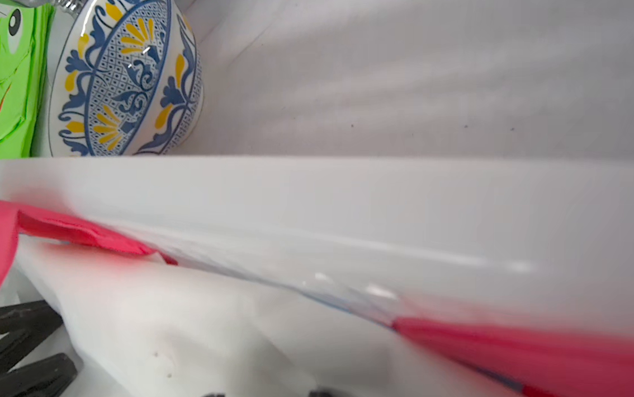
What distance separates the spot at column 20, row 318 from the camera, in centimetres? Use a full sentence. The depth of the spot at column 20, row 318 is 14.8 centimetres.
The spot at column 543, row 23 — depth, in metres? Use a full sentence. The spot at column 543, row 23 is at a depth of 0.142 metres.
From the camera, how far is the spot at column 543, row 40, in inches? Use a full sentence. Looking through the camera, the spot at column 543, row 40 is about 5.5 inches away.
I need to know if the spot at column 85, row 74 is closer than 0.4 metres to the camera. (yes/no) yes
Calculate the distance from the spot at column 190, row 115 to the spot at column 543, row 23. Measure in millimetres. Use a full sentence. The distance of the spot at column 190, row 115 from the spot at column 543, row 23 is about 162 millimetres.
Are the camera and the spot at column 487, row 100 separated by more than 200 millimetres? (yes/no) no
